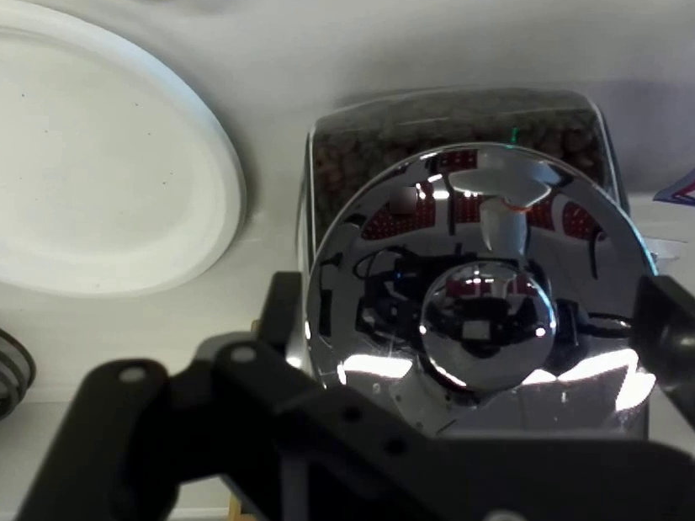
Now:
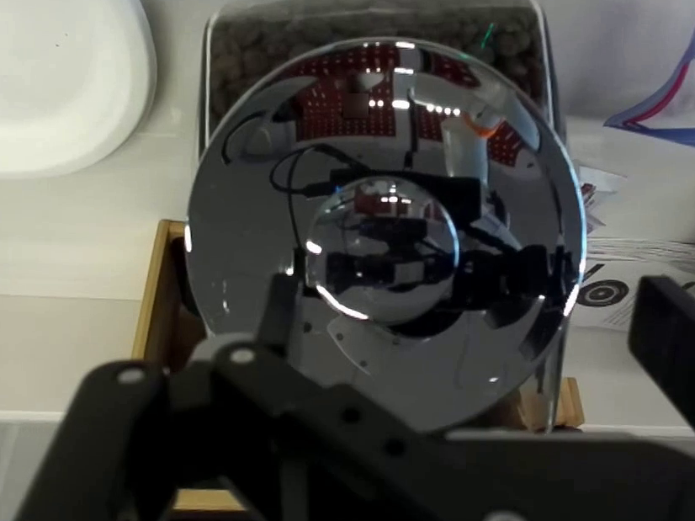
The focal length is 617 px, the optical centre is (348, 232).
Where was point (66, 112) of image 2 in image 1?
[171, 235]
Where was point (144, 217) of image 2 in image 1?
[240, 320]
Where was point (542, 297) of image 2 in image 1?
moved
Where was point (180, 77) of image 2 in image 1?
[265, 196]
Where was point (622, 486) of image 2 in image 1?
on the gripper
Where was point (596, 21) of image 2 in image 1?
[631, 108]
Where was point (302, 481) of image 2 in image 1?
on the gripper
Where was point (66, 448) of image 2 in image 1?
on the gripper
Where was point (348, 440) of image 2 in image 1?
on the gripper
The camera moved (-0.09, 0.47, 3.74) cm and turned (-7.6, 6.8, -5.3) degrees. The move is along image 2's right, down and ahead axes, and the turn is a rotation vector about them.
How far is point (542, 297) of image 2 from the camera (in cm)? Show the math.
In image 1: it moved, so can't triangulate
Estimated depth ≈ 20.3 cm
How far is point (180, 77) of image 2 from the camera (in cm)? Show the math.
In image 1: (265, 196)
Lens distortion: small
With the camera's turn undone = (265, 196) rotated by (7.6, -6.8, 5.3) degrees = (194, 100)
Disparity in y = 100 − 77 = 23 px
Pixels from centre = 100 − 232 = -132 px
Depth = (focal length × move down − pixels from centre × move ahead) ÷ disparity = (617 × 0.47 − (-132) × 3.74) ÷ 23 = (289.99 − (-493.68)) ÷ 23 = 783.67 ÷ 23 = 34.1 cm
